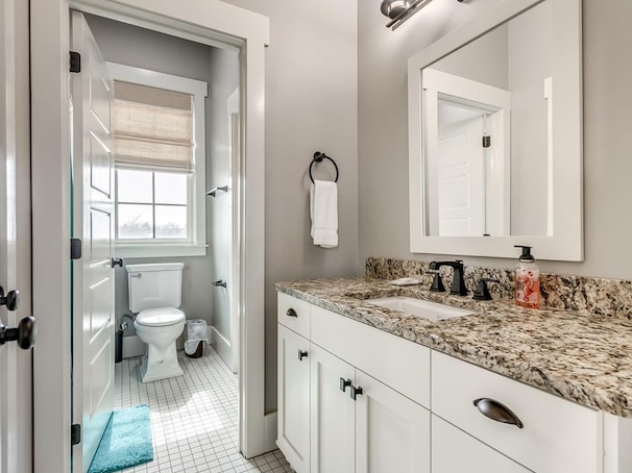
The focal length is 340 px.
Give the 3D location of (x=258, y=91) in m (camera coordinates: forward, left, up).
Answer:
(1.67, 0.28, 0.72)

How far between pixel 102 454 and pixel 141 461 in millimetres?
213

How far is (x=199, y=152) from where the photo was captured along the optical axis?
3.26 meters

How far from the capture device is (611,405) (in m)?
0.49

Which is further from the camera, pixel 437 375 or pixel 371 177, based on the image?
pixel 371 177

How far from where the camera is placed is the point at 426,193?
156 centimetres

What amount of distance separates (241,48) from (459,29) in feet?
3.29

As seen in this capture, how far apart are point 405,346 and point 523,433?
31 centimetres

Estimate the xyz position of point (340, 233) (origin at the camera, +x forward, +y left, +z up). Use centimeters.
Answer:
(196, -14, 2)

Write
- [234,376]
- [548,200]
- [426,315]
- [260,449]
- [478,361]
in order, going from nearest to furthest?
[478,361] → [548,200] → [426,315] → [260,449] → [234,376]

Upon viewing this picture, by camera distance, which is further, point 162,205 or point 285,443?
point 162,205

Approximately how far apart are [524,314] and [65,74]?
1.83m

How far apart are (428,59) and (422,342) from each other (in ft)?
4.15

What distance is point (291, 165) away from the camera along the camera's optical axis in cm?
179

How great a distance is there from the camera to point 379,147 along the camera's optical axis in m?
1.84

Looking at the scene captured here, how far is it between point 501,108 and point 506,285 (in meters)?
0.64

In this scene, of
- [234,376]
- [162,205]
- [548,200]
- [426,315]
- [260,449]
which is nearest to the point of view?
[548,200]

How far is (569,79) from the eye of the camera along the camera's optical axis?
3.37 feet

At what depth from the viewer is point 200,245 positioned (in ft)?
10.6

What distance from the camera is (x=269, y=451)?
172 cm

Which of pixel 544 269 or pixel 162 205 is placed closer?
pixel 544 269

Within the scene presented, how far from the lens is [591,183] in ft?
3.27

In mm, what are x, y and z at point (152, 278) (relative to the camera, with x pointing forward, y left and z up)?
(2862, 1370, -352)
